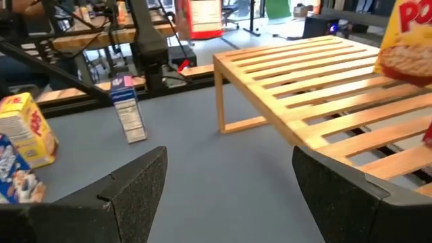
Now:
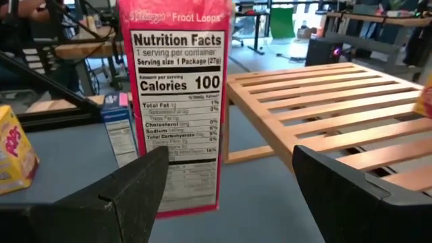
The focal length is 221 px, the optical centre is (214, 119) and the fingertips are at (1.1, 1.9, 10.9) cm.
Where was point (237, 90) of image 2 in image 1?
[229, 66]
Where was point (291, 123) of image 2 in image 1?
[282, 95]
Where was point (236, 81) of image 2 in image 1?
[226, 57]
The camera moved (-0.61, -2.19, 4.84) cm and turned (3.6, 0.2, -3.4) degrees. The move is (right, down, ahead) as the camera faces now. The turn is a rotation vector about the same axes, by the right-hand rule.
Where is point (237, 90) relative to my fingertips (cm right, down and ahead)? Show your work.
In image 1: (229, 66)
Lens distortion: small
Without the rotation = (229, 66) rotated by (-3.6, -0.2, 3.4) degrees = (231, 81)
Disparity in y = 81 − 90 = -9 px, too small to triangulate
Depth by eye ≈ 29.3 cm
Right of the camera = (x − centre x) × depth / focal length = (237 − 214) × 29.3 / 221 = 3.0 cm
Down from the camera = (y − centre y) × depth / focal length = (90 − 119) × 29.3 / 221 = -3.8 cm
From the fingertips = (right, down, depth) − fingertips = (3.0, -3.8, 29.3) − (1.1, 1.9, 10.9) = (1.9, -5.7, 18.4) cm
Between the fingers? no
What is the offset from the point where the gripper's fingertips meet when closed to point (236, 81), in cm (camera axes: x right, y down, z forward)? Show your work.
In image 1: (226, 57)
Lens distortion: small
Without the rotation = (226, 57) rotated by (-3.6, -0.2, 3.4) degrees = (228, 73)
Disparity in x = 228 − 236 = -8 px, too small to triangulate
Depth by eye ≈ 32.2 cm
Right of the camera = (x − centre x) × depth / focal length = (236 − 214) × 32.2 / 221 = 3.2 cm
Down from the camera = (y − centre y) × depth / focal length = (81 − 119) × 32.2 / 221 = -5.5 cm
From the fingertips = (right, down, depth) − fingertips = (3.2, -5.5, 32.2) − (1.1, 1.9, 10.9) = (2.1, -7.4, 21.3) cm
Between the fingers? no
